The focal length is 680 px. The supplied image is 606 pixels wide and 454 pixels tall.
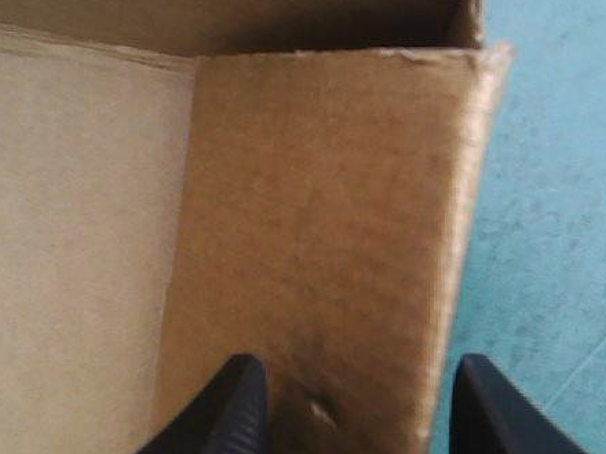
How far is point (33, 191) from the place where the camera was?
0.672ft

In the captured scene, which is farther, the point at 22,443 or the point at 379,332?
the point at 22,443

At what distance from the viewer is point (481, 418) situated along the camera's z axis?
96mm

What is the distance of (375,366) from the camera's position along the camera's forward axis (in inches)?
4.01

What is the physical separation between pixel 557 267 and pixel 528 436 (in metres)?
0.116

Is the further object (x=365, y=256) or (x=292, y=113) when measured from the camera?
(x=292, y=113)

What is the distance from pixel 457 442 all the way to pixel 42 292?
141mm

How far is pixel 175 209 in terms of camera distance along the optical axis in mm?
202

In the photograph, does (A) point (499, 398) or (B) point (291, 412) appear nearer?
(A) point (499, 398)

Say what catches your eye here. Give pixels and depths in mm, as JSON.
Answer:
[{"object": "small dent", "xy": [318, 410], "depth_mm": 117}]

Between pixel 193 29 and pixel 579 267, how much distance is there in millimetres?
125

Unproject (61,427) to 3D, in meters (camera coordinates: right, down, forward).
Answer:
(-0.072, 0.060, 0.210)

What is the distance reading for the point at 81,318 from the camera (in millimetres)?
207

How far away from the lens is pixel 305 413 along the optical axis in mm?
121

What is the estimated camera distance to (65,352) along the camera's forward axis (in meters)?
0.208

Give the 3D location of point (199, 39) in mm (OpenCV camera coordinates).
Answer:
(-25, -46, 168)

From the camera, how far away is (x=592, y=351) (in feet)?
0.640
